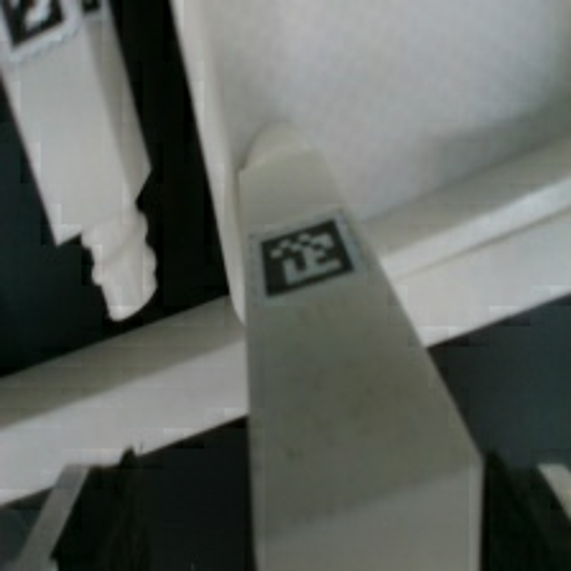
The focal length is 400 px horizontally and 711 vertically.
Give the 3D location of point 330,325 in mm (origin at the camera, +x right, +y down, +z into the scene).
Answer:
(8, 5, 78)

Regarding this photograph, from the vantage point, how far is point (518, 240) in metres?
0.168

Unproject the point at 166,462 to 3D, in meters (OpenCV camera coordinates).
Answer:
(-0.064, 0.054, 0.212)

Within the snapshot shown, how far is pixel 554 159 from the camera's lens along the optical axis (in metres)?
0.173

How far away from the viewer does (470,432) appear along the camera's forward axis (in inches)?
8.71

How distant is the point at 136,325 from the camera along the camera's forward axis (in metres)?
0.194

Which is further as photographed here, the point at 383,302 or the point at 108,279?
the point at 108,279

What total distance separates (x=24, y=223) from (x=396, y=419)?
180 millimetres

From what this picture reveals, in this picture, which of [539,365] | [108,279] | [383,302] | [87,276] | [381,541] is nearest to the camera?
[381,541]

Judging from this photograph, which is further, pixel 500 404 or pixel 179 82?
pixel 500 404

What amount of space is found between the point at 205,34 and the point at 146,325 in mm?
88

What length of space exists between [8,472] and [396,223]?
0.178m

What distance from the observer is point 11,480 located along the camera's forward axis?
17.3 centimetres

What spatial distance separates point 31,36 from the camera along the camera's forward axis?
0.135 metres

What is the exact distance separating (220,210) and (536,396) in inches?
7.12

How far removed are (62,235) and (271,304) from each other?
104mm

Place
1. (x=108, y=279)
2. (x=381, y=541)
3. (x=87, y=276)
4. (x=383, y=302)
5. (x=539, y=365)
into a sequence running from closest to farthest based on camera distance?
1. (x=381, y=541)
2. (x=383, y=302)
3. (x=108, y=279)
4. (x=87, y=276)
5. (x=539, y=365)

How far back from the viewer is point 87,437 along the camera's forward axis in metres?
0.172

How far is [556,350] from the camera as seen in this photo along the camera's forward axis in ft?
0.702

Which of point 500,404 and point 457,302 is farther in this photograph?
point 500,404

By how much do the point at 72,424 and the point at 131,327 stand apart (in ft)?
0.117

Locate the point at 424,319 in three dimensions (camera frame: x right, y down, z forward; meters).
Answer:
(0.058, 0.009, 0.173)

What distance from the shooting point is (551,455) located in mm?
229
